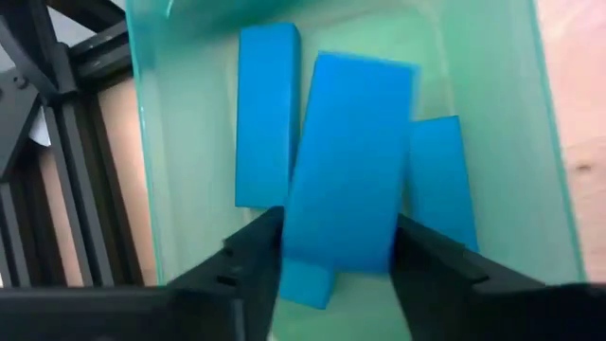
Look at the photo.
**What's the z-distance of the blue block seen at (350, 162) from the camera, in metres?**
Maybe 0.082 metres.

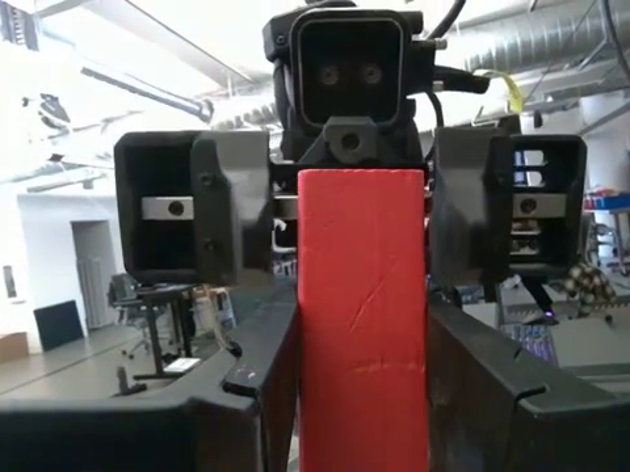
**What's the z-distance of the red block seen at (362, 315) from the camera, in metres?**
Maybe 0.094 metres.

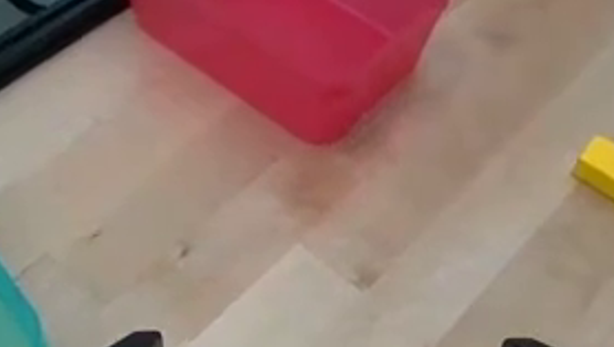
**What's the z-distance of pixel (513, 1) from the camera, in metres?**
Maybe 0.532 metres.

